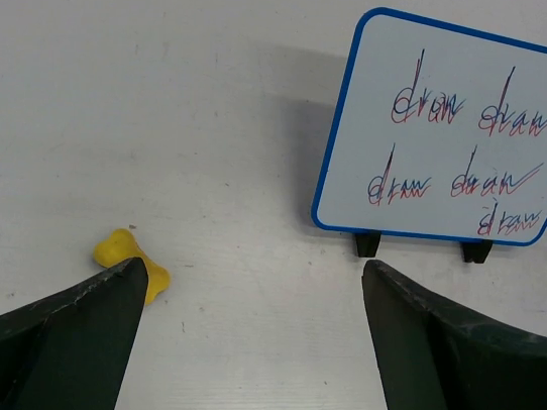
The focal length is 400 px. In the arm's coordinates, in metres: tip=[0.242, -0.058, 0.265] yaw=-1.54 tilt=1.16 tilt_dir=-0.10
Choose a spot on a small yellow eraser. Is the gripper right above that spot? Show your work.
Small yellow eraser: pixel (120, 246)
Where the gripper would land: (188, 304)
Gap right in the image ≈ -0.066 m
Gap up in the image ≈ 0.050 m
Image right, in the arm's axes = (cos(yaw), sin(yaw)) = (cos(-1.54), sin(-1.54)) = (0.031, -1.000)
Image up, in the arm's axes = (-sin(yaw), cos(yaw)) = (1.000, 0.031)
Move = gap right × image right + gap up × image up = -0.066 × (0.031, -1.000) + 0.050 × (1.000, 0.031) = (0.048, 0.068) m
Target = tip + move = (0.242, -0.058) + (0.048, 0.068) = (0.290, 0.010) m
Length of the move = √(0.048² + 0.068²) = 0.083 m
Lined up (within 0.02 m)? 0.083 ≥ 0.02, so no
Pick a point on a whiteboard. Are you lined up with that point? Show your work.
Whiteboard: pixel (463, 128)
Where the gripper would land: (188, 304)
Gap right in the image ≈ 0.251 m
Gap up in the image ≈ 0.171 m
Image right, in the arm's axes = (cos(yaw), sin(yaw)) = (cos(-1.54), sin(-1.54)) = (0.031, -1.000)
Image up, in the arm's axes = (-sin(yaw), cos(yaw)) = (1.000, 0.031)
Move = gap right × image right + gap up × image up = 0.251 × (0.031, -1.000) + 0.171 × (1.000, 0.031) = (0.179, -0.246) m
Target = tip + move = (0.242, -0.058) + (0.179, -0.246) = (0.421, -0.304) m
Length of the move = √(0.179² + (-0.246)²) = 0.304 m
Lined up (within 0.02 m)? 0.304 ≥ 0.02, so no
